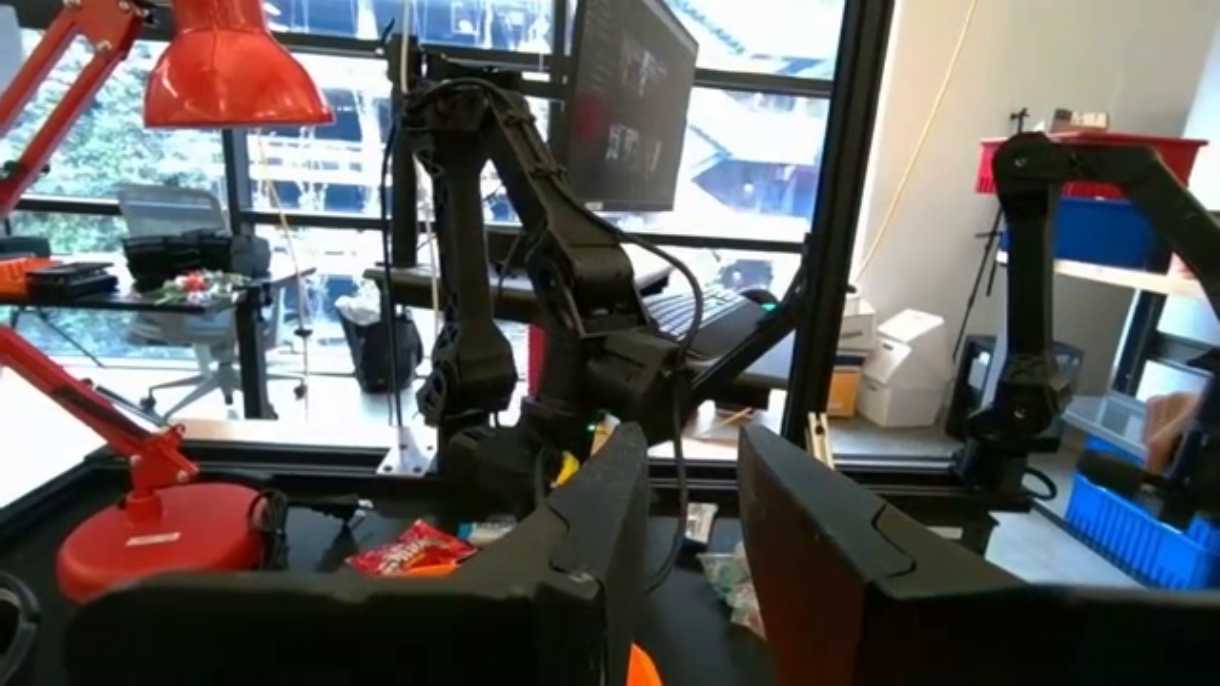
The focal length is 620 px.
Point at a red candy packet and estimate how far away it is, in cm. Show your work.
Pixel: (426, 545)
Endpoints: (347, 562), (455, 537)
Size in the image = √((455 - 347)² + (562 - 537)²) = 111 px
Real size ≈ 9.0 cm
Depth = focal length × real size / size in the image = 620 × 9.0 / 111 = 50.3 cm
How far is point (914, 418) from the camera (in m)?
3.205
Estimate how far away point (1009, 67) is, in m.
2.886
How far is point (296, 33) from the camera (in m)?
2.997
